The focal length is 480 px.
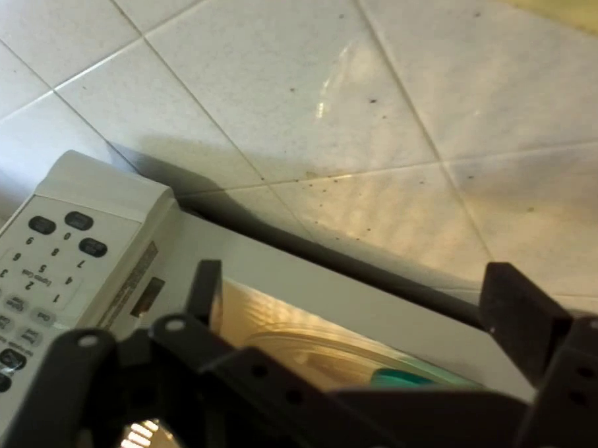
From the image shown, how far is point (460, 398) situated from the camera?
0.316 feet

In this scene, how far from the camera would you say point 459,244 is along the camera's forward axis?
0.264m

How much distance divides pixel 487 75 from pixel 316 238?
165 millimetres

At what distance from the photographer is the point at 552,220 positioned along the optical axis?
0.223 m

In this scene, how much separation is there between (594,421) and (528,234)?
0.554 feet

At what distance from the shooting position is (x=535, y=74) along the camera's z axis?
16.9 centimetres

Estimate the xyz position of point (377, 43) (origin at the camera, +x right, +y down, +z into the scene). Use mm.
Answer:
(28, -66, 181)

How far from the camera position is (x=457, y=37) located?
168mm

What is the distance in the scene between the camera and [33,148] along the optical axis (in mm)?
383

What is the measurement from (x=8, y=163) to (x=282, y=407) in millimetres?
456

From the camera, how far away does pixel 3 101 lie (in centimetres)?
33.5

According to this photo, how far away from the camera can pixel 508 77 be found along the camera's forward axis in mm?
174

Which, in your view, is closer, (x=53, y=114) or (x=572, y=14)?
(x=572, y=14)

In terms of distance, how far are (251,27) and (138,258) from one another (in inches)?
6.01

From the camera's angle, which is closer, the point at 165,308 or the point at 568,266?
the point at 568,266

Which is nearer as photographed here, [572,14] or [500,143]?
[572,14]

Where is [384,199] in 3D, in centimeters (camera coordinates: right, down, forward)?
(4.4, -1.3, 25.6)

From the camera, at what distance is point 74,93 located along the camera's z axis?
28.9 cm

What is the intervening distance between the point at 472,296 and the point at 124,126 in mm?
238

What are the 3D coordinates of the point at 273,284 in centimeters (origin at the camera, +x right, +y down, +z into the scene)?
(-1.6, 3.8, 29.9)

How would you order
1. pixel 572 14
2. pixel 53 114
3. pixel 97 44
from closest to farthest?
1. pixel 572 14
2. pixel 97 44
3. pixel 53 114

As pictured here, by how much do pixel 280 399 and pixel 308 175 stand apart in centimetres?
19.1

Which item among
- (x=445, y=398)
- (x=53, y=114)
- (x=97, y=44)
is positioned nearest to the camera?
(x=445, y=398)
